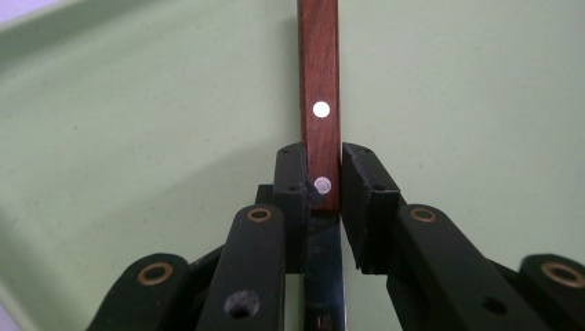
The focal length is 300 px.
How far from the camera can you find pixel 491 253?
0.431ft

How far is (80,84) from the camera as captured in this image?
107 millimetres

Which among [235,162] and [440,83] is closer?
[235,162]

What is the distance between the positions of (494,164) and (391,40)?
8.0 centimetres

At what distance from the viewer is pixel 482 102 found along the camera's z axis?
0.505 ft

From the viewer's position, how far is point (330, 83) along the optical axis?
9.9 cm

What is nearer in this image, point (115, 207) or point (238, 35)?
point (115, 207)

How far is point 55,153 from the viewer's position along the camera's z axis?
9.9 cm

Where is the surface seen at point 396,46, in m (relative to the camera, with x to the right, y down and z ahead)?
(0.052, -0.060, 0.150)

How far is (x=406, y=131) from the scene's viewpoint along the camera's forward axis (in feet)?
0.450

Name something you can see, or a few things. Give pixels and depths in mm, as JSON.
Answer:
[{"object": "green tray", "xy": [138, 104], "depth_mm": 111}, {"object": "brown wooden handle", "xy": [319, 76], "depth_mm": 98}]

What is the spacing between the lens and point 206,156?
0.112 meters

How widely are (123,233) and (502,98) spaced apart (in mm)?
188

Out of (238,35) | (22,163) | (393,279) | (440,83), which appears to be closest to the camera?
(393,279)

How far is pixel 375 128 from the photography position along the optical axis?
13.3 centimetres

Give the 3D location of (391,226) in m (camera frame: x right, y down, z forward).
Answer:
(0.025, 0.016, 0.077)

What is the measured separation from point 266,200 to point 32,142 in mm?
82

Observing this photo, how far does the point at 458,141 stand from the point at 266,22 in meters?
0.106
